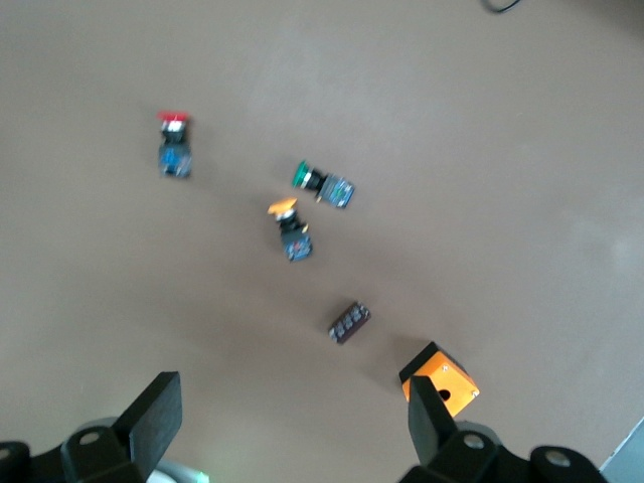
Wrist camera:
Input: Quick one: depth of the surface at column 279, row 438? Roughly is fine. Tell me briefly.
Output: The depth of the surface at column 279, row 438 is 63 cm.
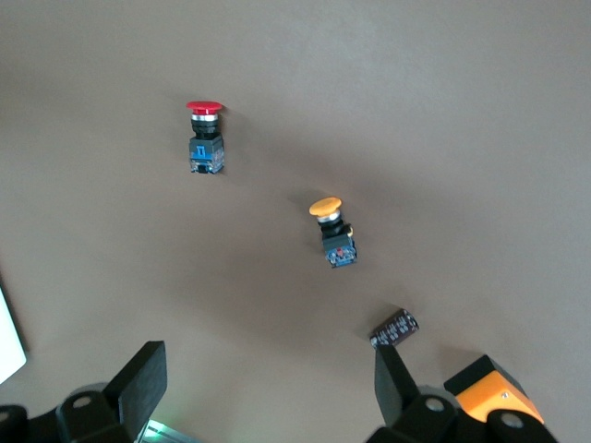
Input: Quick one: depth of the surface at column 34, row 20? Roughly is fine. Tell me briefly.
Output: The depth of the surface at column 34, row 20 is 41 cm.
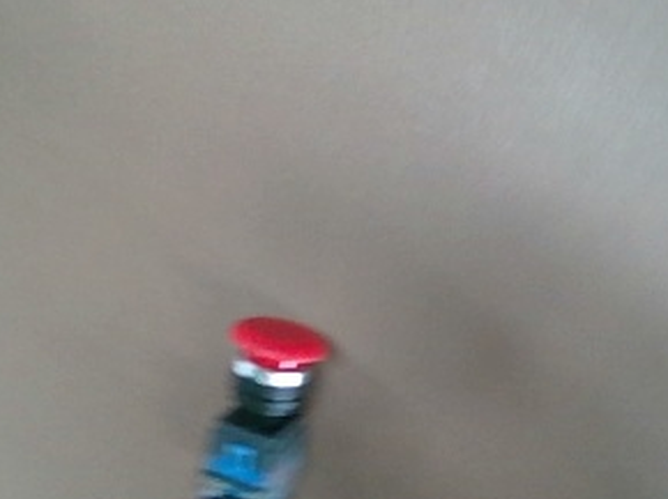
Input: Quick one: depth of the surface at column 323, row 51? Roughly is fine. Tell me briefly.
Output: The depth of the surface at column 323, row 51 is 37 cm.
